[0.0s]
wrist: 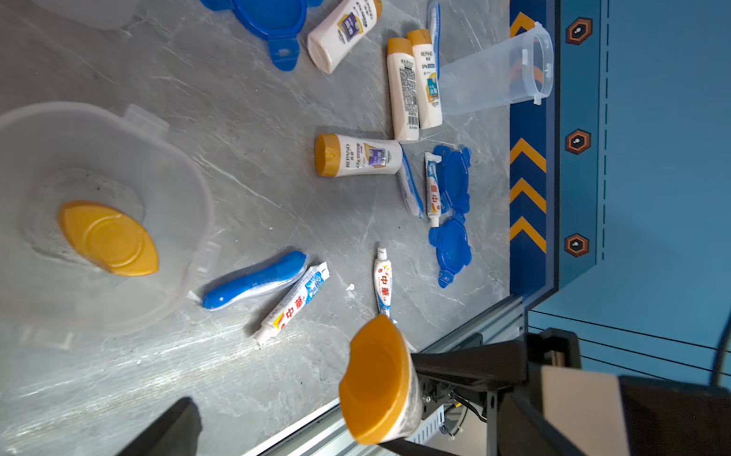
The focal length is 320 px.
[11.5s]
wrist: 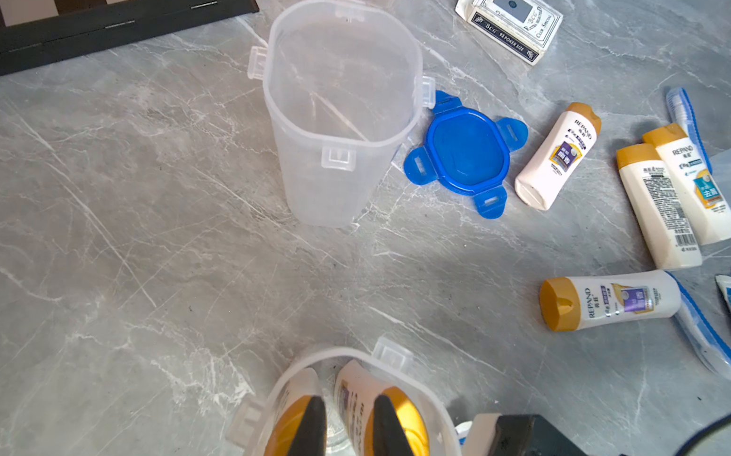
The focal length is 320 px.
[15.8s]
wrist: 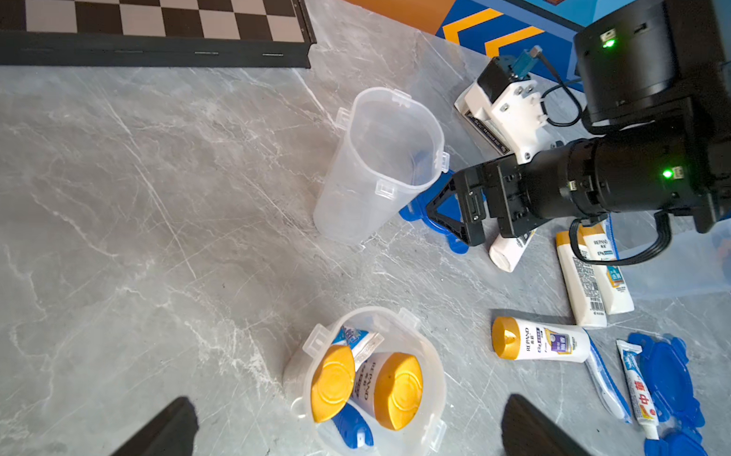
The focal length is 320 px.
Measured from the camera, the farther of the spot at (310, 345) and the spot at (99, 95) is the spot at (99, 95).
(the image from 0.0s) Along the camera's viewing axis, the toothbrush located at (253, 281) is 11 inches out.
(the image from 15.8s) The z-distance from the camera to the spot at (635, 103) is 8 inches.
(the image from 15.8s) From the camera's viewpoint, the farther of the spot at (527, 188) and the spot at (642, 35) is the spot at (527, 188).
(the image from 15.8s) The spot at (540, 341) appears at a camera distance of 14 inches.
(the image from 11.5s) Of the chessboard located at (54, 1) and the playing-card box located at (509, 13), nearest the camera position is the chessboard.
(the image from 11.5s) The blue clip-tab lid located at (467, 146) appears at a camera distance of 12 inches.
